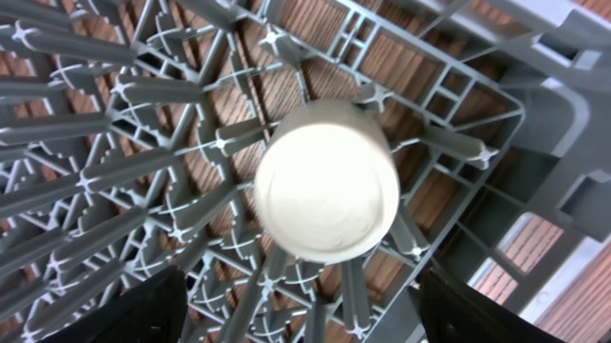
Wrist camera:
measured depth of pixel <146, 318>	0.072 m
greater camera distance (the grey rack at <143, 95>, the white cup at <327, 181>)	the grey rack
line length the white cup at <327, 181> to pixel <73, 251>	0.170 m
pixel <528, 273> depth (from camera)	0.148 m
